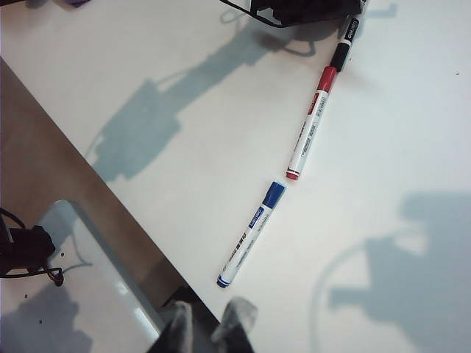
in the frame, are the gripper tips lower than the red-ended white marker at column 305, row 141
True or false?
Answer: True.
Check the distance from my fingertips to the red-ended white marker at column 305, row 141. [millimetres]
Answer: The gap between the jaw tips and the red-ended white marker at column 305, row 141 is about 330 mm.
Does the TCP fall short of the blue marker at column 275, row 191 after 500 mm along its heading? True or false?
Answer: false
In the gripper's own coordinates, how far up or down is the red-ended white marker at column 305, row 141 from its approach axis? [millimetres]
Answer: The up/down offset of the red-ended white marker at column 305, row 141 from the tool axis, in the gripper's own frame, is 95 mm down.
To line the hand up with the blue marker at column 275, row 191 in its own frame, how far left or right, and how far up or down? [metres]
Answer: To center the blue marker at column 275, row 191 on the tool axis, the gripper moves 0.047 m right and 0.147 m down.
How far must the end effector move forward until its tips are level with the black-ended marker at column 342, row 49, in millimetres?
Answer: Moving straight along its axis, the tool tip reaches the level of the black-ended marker at column 342, row 49 after 368 mm.
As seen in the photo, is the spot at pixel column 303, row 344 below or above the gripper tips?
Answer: The spot at pixel column 303, row 344 appears below the gripper tips in the photo.
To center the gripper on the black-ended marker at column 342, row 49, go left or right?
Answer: Relative to my fingers, the black-ended marker at column 342, row 49 is on my right.
